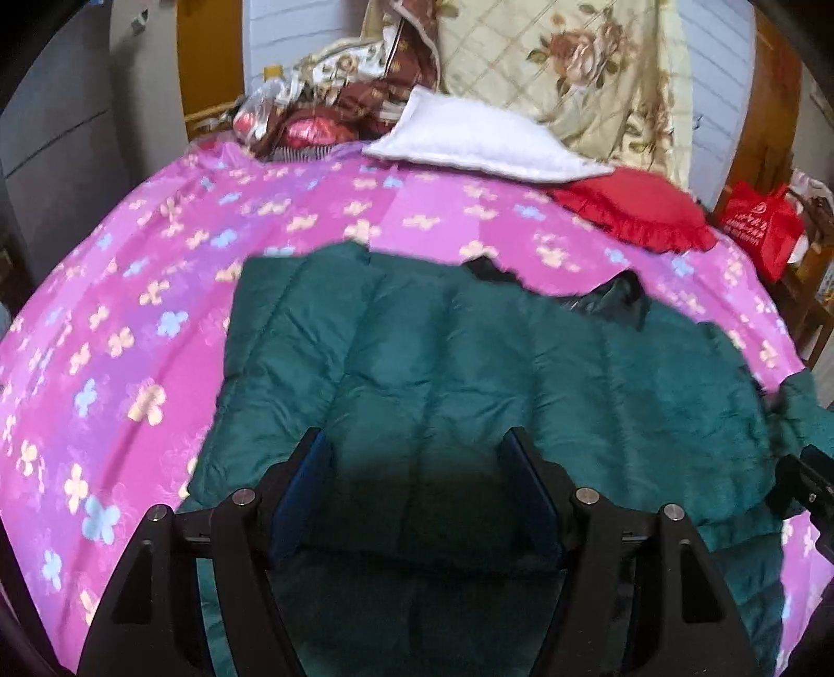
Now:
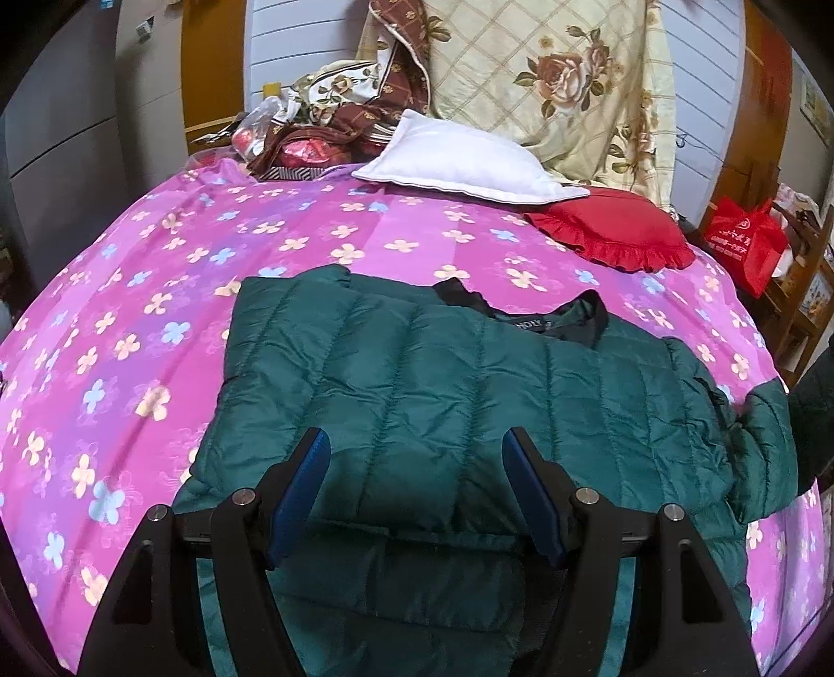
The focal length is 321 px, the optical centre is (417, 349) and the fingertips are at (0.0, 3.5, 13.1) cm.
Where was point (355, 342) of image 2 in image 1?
[383, 328]
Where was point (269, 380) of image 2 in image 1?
[279, 379]
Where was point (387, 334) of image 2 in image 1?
[421, 317]
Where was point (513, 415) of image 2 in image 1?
[575, 413]
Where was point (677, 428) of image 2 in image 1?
[725, 421]
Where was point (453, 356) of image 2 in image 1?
[501, 343]
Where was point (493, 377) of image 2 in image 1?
[549, 368]
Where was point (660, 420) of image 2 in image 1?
[711, 412]
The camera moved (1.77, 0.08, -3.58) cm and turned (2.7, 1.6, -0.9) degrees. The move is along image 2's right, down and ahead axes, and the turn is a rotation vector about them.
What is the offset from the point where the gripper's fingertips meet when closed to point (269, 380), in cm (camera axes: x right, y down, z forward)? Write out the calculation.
Match in image 1: (279, 379)
Lens distortion: too large to triangulate
Depth ≈ 17.7 cm
Right of the camera ≈ -8.9 cm
Down from the camera ≈ 1.9 cm
Offset = (right, down, depth) − fingertips = (-8.9, 1.9, 17.7) − (0.0, 3.5, 13.1) = (-8.9, -1.6, 4.6) cm
Would closing now pinch that exact spot? no
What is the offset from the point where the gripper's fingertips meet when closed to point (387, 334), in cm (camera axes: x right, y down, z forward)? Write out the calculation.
Match in image 1: (421, 317)
Lens distortion: small
With the camera's turn undone = (421, 317) rotated by (-2.7, -1.6, 0.9) degrees = (412, 332)
Disparity in x = 412 − 387 = 25 px
Pixels from centre = 412 − 417 = -5 px
Depth = (focal length × move right − pixels from centre × move ahead) / disparity = (321 × 1.77 − (-5) × (-3.58)) / 25 = (568.17 − 17.9) / 25 = 550.27 / 25 = 22.0 cm
Right of the camera = (x − centre x) × depth / focal length = (387 − 417) × 22.0 / 321 = -2.1 cm
Down from the camera = (y − centre y) × depth / focal length = (334 − 349) × 22.0 / 321 = -1.0 cm
Offset = (right, down, depth) − fingertips = (-2.1, -1.0, 22.0) − (0.0, 3.5, 13.1) = (-2.1, -4.5, 8.9) cm
Would closing now pinch that exact spot? no
